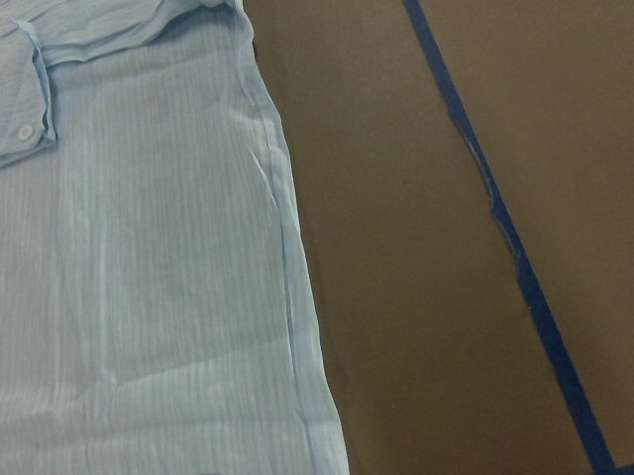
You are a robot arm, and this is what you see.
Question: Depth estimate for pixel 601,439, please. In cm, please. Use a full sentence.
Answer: Along the camera's viewing axis, pixel 601,439 is 21 cm out.

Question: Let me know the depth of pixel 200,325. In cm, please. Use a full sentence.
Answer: The depth of pixel 200,325 is 27 cm.

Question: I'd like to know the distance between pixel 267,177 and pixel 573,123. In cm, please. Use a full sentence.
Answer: Measured point to point, pixel 267,177 and pixel 573,123 are 18 cm apart.

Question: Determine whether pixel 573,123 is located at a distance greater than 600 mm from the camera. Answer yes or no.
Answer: no

